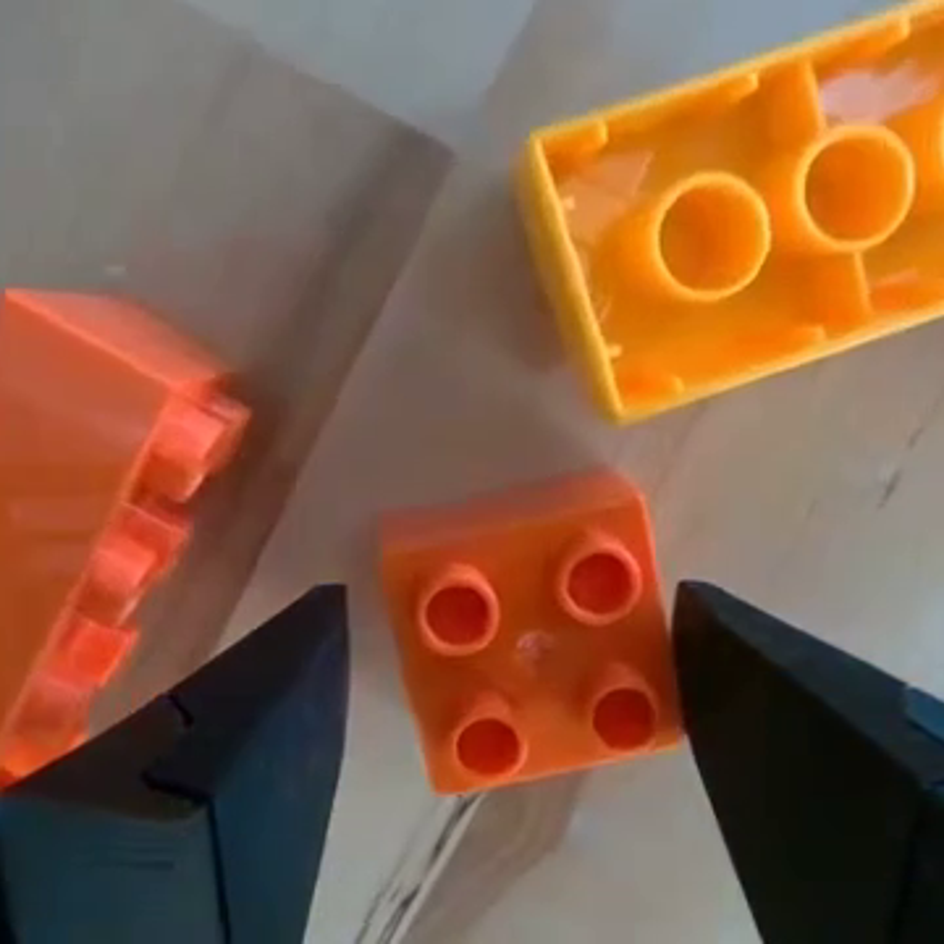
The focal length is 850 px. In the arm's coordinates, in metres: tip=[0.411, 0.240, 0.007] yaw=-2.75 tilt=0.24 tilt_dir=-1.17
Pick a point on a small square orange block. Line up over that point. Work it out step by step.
Small square orange block: pixel (533, 654)
Where the gripper would land: (522, 621)
Gap right in the image ≈ 0.001 m
Gap up in the image ≈ 0.000 m
Image right, in the arm's axes = (cos(yaw), sin(yaw)) = (cos(-2.75), sin(-2.75)) = (-0.924, -0.382)
Image up, in the arm's axes = (-sin(yaw), cos(yaw)) = (0.382, -0.924)
Move = gap right * image right + gap up * image up = 0.001 * (-0.924, -0.382) + 0.000 * (0.382, -0.924) = (-0.001, 0.000) m
New position = tip + move = (0.411, 0.240) + (-0.001, 0.000) = (0.410, 0.240) m
Distance to move = sqrt((-0.001)^2 + 0.000^2) = 0.001 m
Lined up already (within 0.02 m)? 0.001 < 0.02, so yes
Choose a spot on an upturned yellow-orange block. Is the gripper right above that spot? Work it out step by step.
Upturned yellow-orange block: pixel (856, 195)
Where the gripper would land: (522, 621)
Gap right in the image ≈ 0.034 m
Gap up in the image ≈ 0.051 m
Image right, in the arm's axes = (cos(yaw), sin(yaw)) = (cos(-2.75), sin(-2.75)) = (-0.924, -0.382)
Image up, in the arm's axes = (-sin(yaw), cos(yaw)) = (0.382, -0.924)
Move = gap right * image right + gap up * image up = 0.034 * (-0.924, -0.382) + 0.051 * (0.382, -0.924) = (-0.012, -0.060) m
New position = tip + move = (0.411, 0.240) + (-0.012, -0.060) = (0.399, 0.180) m
Distance to move = sqrt((-0.012)^2 + (-0.060)^2) = 0.061 m
Lined up (within 0.02 m)? 0.061 >= 0.02, so no
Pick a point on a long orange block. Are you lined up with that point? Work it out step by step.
Long orange block: pixel (17, 549)
Where the gripper would land: (522, 621)
Gap right in the image ≈ -0.050 m
Gap up in the image ≈ 0.014 m
Image right, in the arm's axes = (cos(yaw), sin(yaw)) = (cos(-2.75), sin(-2.75)) = (-0.924, -0.382)
Image up, in the arm's axes = (-sin(yaw), cos(yaw)) = (0.382, -0.924)
Move = gap right * image right + gap up * image up = -0.050 * (-0.924, -0.382) + 0.014 * (0.382, -0.924) = (0.052, 0.006) m
New position = tip + move = (0.411, 0.240) + (0.052, 0.006) = (0.463, 0.246) m
Distance to move = sqrt(0.052^2 + 0.006^2) = 0.052 m
Lined up (within 0.02 m)? 0.052 >= 0.02, so no
